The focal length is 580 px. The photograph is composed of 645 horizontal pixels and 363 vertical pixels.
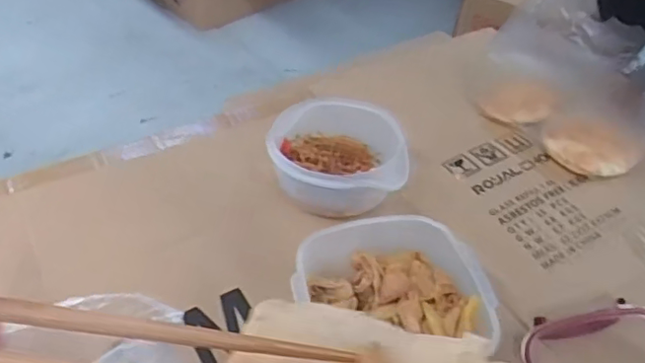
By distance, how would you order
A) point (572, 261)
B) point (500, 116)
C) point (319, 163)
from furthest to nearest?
1. point (500, 116)
2. point (319, 163)
3. point (572, 261)

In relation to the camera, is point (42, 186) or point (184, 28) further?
point (184, 28)

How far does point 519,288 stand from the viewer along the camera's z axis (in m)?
0.565

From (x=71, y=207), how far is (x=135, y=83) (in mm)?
792

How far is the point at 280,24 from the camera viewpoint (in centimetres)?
148.9

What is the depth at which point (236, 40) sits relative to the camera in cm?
144.9

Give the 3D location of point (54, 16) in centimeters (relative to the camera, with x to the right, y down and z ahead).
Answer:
(-69.2, -42.7, 150.6)

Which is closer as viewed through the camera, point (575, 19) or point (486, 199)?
point (486, 199)

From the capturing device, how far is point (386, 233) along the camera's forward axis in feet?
1.811

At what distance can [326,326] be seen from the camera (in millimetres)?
288

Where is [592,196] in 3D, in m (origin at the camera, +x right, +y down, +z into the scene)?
(0.298, 0.017, 0.644)

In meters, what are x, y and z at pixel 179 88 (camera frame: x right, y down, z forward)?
(-0.326, -0.212, 1.325)

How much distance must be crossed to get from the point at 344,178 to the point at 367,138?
0.310 feet

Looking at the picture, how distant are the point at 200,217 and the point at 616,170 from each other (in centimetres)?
46.1

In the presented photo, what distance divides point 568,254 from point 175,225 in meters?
0.403

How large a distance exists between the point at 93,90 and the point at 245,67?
1.137 ft

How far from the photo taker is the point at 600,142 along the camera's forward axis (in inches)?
25.80

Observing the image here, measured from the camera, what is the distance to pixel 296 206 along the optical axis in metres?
0.612

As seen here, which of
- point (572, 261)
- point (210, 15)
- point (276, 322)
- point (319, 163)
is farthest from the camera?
point (210, 15)

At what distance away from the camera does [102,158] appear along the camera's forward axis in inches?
26.38

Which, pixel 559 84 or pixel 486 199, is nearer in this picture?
pixel 486 199

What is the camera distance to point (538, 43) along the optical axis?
0.727 m

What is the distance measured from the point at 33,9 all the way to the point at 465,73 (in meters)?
1.248
